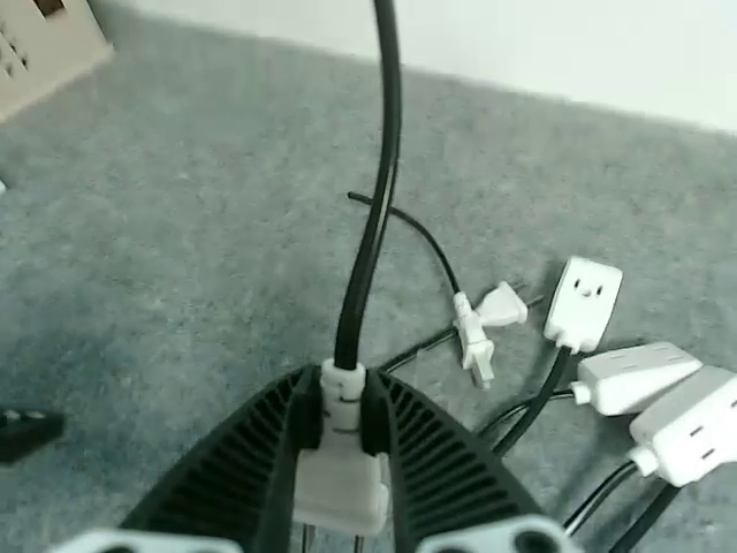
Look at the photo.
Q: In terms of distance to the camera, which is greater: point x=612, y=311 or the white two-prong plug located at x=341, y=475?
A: Point x=612, y=311
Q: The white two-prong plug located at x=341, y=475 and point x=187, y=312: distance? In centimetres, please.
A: Approximately 22.5 cm
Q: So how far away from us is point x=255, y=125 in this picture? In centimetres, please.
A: Approximately 42.8 cm
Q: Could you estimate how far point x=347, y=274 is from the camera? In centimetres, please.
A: Approximately 32.4 cm
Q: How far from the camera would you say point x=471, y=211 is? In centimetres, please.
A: Approximately 34.9 cm
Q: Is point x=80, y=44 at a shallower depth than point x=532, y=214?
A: Nope
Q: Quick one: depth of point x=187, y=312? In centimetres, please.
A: Approximately 31.7 cm
